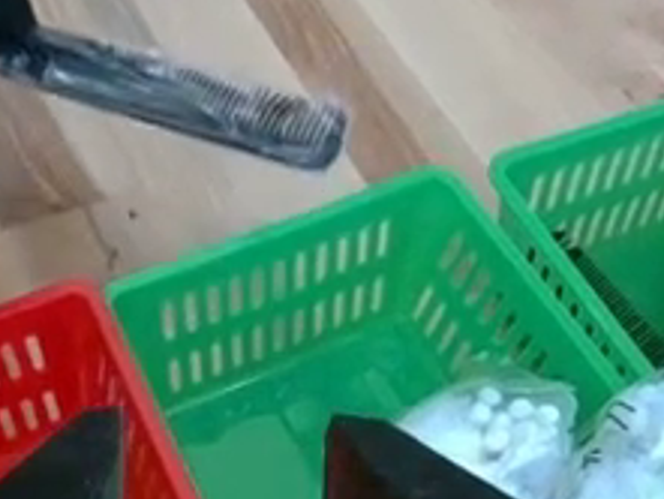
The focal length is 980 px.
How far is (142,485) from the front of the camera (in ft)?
0.817

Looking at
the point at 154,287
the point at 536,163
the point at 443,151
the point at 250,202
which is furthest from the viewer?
the point at 443,151

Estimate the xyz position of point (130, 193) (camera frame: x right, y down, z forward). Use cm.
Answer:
(-7.4, -2.0, 35.2)

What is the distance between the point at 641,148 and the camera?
0.327m

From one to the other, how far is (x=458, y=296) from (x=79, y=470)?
23.0 centimetres

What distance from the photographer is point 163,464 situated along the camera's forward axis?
0.230 metres

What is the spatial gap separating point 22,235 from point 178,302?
92 mm

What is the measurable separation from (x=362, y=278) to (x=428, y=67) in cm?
12.9

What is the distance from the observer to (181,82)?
300mm

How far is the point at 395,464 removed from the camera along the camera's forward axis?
92 millimetres

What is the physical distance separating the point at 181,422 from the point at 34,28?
0.133 metres

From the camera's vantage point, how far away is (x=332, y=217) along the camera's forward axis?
0.286 m

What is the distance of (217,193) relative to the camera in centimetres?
35.7

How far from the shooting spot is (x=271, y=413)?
30.6cm

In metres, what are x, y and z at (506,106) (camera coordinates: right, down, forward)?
(0.064, -0.055, 0.399)

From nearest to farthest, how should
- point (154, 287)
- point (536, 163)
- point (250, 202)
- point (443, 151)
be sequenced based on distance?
1. point (154, 287)
2. point (536, 163)
3. point (250, 202)
4. point (443, 151)

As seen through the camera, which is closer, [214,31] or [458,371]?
[458,371]

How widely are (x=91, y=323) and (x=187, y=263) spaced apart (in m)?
0.032

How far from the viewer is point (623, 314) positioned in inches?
13.53

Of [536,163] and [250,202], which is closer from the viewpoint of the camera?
[536,163]

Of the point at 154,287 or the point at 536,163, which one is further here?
the point at 536,163

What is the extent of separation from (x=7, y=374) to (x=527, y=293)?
145 millimetres

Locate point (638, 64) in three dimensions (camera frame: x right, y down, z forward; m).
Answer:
(0.118, -0.073, 0.421)
